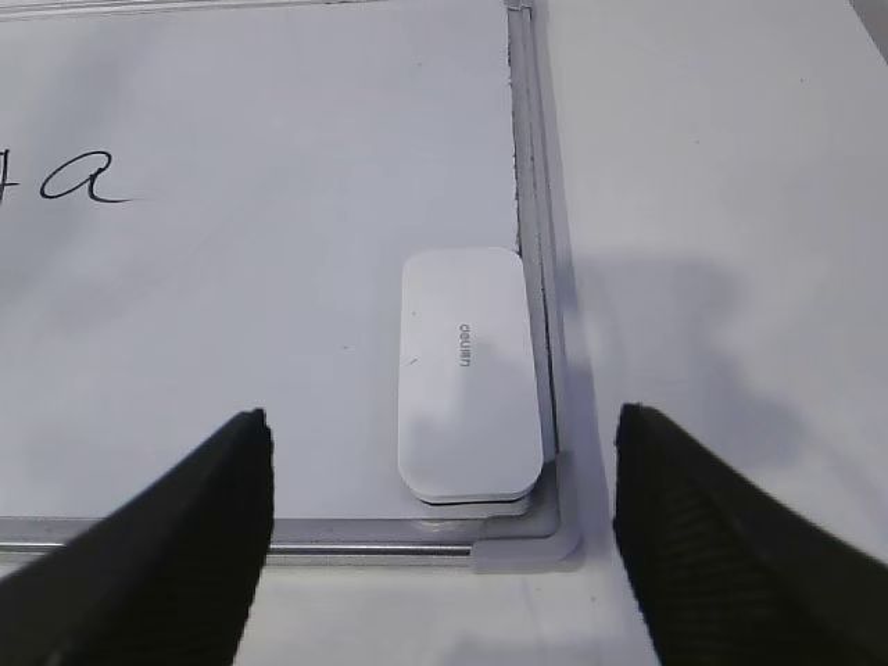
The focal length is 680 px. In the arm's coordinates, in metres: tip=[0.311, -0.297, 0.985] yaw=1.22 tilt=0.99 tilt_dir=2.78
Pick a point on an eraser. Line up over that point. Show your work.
Eraser: at (465, 372)
Going straight down, the gripper lands at: (428, 618)
Gap right in the image ≈ 0.018 m
Gap up in the image ≈ 0.099 m
Image right, in the arm's axes = (cos(yaw), sin(yaw)) = (cos(1.22), sin(1.22)) = (0.344, 0.939)
Image up, in the arm's axes = (-sin(yaw), cos(yaw)) = (-0.939, 0.344)
Move = gap right × image right + gap up × image up = 0.018 × (0.344, 0.939) + 0.099 × (-0.939, 0.344) = (-0.087, 0.051) m
New position = tip + move = (0.311, -0.297) + (-0.087, 0.051) = (0.224, -0.246) m
Length of the move = √((-0.087)² + 0.051²) = 0.101 m
Lined up before moving (within 0.02 m)? 0.101 ≥ 0.02, so no
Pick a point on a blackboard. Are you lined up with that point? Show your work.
Blackboard: at (279, 278)
Going straight down, the gripper lands at: (428, 618)
Gap right in the image ≈ -0.082 m
Gap up in the image ≈ 0.178 m
Image right, in the arm's axes = (cos(yaw), sin(yaw)) = (cos(1.22), sin(1.22)) = (0.344, 0.939)
Image up, in the arm's axes = (-sin(yaw), cos(yaw)) = (-0.939, 0.344)
Move = gap right × image right + gap up × image up = -0.082 × (0.344, 0.939) + 0.178 × (-0.939, 0.344) = (-0.195, -0.016) m
New position = tip + move = (0.311, -0.297) + (-0.195, -0.016) = (0.116, -0.313) m
Length of the move = √((-0.195)² + (-0.016)²) = 0.196 m
Lined up (within 0.02 m)? 0.196 ≥ 0.02, so no
